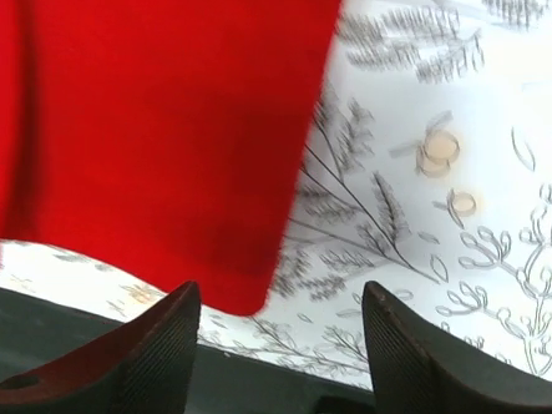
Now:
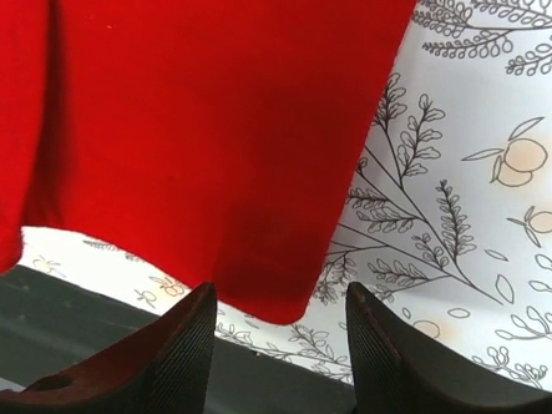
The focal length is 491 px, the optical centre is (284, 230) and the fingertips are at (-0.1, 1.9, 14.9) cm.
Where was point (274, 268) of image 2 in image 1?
[237, 265]
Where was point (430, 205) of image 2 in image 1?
[367, 196]
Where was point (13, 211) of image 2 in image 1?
out of view
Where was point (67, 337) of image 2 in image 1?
[38, 356]
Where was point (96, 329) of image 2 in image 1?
[67, 344]
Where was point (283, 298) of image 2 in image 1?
[247, 292]
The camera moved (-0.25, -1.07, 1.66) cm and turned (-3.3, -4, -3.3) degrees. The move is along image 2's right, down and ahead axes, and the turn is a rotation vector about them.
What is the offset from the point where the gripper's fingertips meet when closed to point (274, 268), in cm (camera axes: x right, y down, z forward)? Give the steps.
Same point in image 1: (237, 265)
Lens distortion: small
With the camera's turn undone = (237, 265) rotated by (3.3, 4, 3.3) degrees = (270, 235)
Parallax in y = 235 - 268 = -33 px
Pixels from centre = 235 - 230 = 5 px
Depth = (focal length * move down - pixels from centre * move ahead) / parallax = (491 * (-1.07) - 5 * 1.66) / (-33) = (-525.37 - 8.3) / (-33) = -533.67 / (-33) = 16.2 cm
Right of the camera = (x - centre x) * depth / focal length = (274 - 284) * 16.2 / 491 = -0.3 cm
Down from the camera = (y - centre y) * depth / focal length = (268 - 230) * 16.2 / 491 = 1.3 cm
Offset = (right, down, depth) - fingertips = (-0.3, 1.3, 16.2) - (-0.1, 1.9, 14.9) = (-0.2, -0.6, 1.3) cm
Would the fingertips close on that exact spot? maybe
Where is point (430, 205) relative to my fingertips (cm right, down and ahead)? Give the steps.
Same point in image 1: (367, 196)
Lens distortion: small
With the camera's turn undone = (367, 196) rotated by (3.3, 4, 3.3) degrees = (406, 173)
Parallax in y = 173 - 205 = -32 px
Pixels from centre = 173 - 230 = -57 px
Depth = (focal length * move down - pixels from centre * move ahead) / parallax = (491 * (-1.07) - (-57) * 1.66) / (-32) = (-525.37 - (-94.62)) / (-32) = -430.75 / (-32) = 13.5 cm
Right of the camera = (x - centre x) * depth / focal length = (430 - 284) * 13.5 / 491 = 4.0 cm
Down from the camera = (y - centre y) * depth / focal length = (205 - 230) * 13.5 / 491 = -0.7 cm
Offset = (right, down, depth) - fingertips = (4.0, -0.7, 13.5) - (-0.1, 1.9, 14.9) = (4.1, -2.6, -1.4) cm
Would the fingertips close on that exact spot? no
